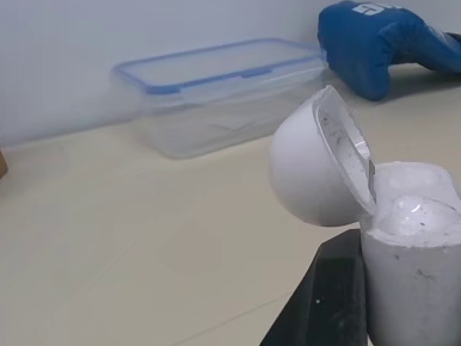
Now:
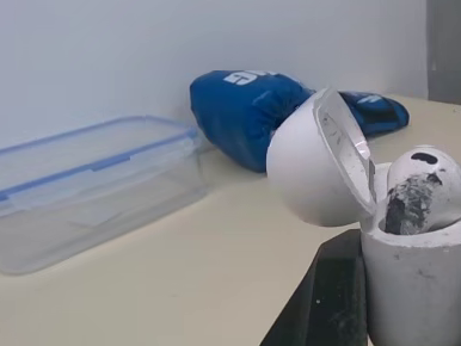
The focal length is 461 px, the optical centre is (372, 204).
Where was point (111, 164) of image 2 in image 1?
[255, 74]
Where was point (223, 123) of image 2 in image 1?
[347, 50]
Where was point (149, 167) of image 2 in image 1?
[284, 82]
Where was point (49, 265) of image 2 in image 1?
[201, 154]
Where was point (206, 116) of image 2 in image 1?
[330, 43]
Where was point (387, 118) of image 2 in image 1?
out of view
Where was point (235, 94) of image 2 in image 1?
[362, 24]
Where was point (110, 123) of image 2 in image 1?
[248, 41]
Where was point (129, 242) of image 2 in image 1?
[264, 145]
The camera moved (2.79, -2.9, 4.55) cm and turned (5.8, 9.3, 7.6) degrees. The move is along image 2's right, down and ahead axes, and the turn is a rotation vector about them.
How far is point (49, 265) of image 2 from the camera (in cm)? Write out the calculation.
Match in image 1: (201, 154)
Lens distortion: too large to triangulate
Depth ≈ 39.3 cm
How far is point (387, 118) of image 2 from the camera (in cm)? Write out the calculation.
Match in image 1: out of view, so can't triangulate
Depth ≈ 68.1 cm
